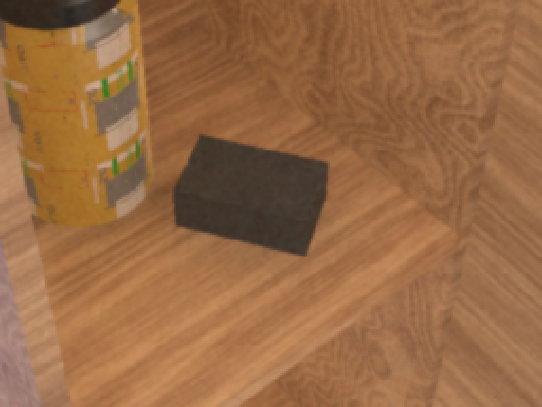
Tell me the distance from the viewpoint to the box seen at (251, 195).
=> 513 millimetres or so.
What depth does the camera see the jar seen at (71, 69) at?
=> Roughly 451 millimetres.
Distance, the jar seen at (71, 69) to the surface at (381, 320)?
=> Straight line: 272 millimetres.
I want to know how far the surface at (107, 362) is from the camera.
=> It's about 482 millimetres away.
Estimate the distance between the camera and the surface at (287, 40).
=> It's 570 millimetres away.
